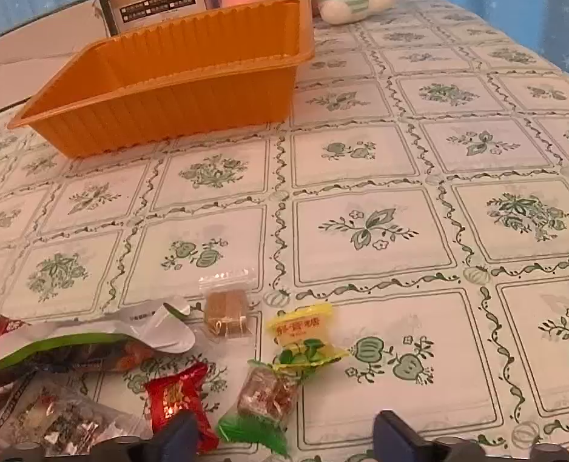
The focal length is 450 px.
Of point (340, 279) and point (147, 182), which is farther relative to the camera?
point (147, 182)

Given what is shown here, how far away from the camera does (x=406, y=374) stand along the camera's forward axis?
0.602 feet

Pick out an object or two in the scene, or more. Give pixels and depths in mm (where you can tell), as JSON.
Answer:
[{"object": "yellow candy", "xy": [301, 336], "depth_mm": 191}, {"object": "clear packet", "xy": [66, 419]}, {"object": "green-ended candy", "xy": [264, 402], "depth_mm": 169}]

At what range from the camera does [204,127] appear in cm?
38.0

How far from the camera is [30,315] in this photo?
255 millimetres

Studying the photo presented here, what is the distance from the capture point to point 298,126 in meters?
0.370

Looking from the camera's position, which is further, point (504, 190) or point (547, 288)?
point (504, 190)

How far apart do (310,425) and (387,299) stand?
7.5 centimetres

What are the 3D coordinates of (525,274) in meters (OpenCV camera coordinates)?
(0.126, 0.019, 0.213)

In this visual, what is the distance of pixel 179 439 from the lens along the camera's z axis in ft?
0.334

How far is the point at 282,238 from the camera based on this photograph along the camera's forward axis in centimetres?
26.4

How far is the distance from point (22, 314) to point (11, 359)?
0.095m

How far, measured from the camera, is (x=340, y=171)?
0.308m

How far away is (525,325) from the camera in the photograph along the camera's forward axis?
0.190 metres

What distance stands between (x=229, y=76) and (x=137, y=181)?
0.109m

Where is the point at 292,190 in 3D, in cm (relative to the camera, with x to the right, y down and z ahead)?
(0.5, -2.7, 30.0)

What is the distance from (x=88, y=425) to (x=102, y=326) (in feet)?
0.170

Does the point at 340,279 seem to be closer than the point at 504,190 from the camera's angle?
Yes
